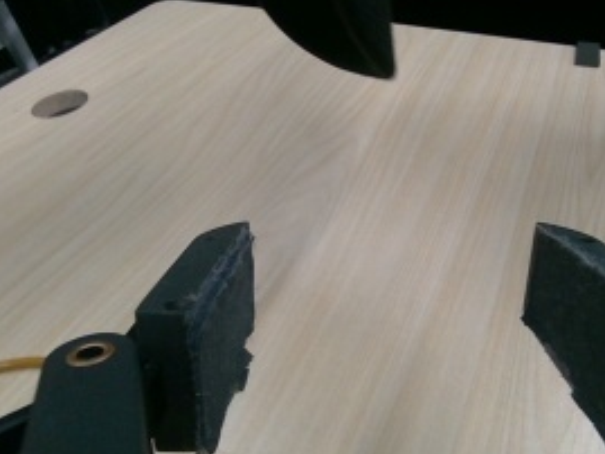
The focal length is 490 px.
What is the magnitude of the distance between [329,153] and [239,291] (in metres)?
0.28

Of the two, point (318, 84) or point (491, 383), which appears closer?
point (491, 383)

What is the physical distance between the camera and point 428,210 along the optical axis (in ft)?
1.03

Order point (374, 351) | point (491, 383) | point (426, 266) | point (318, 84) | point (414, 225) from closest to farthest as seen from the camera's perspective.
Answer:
point (491, 383) → point (374, 351) → point (426, 266) → point (414, 225) → point (318, 84)

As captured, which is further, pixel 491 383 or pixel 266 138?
pixel 266 138

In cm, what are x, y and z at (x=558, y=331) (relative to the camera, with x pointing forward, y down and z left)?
(8.9, 2.0, -4.9)

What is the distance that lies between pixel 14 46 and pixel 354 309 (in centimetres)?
191.5

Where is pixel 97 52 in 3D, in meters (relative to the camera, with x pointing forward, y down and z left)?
(0.543, -0.187, 0.217)

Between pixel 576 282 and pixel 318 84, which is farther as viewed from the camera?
pixel 318 84

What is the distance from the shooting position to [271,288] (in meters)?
0.28

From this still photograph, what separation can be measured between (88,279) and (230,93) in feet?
0.72

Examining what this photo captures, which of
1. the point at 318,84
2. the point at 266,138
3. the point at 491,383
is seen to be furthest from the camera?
the point at 318,84

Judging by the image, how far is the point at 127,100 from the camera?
461 millimetres

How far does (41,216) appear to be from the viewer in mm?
354

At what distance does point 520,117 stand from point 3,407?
1.257 ft

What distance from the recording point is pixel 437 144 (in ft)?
1.18

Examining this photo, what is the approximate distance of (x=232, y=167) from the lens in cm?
37.0

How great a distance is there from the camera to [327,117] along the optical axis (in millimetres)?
402

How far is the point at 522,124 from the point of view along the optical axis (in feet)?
1.20

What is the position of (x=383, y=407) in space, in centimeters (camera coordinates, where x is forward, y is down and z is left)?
(22.3, 8.4, -3.8)

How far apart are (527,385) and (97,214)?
11.37 inches

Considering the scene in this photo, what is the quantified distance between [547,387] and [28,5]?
2019 mm

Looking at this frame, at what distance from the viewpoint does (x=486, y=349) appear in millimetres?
237
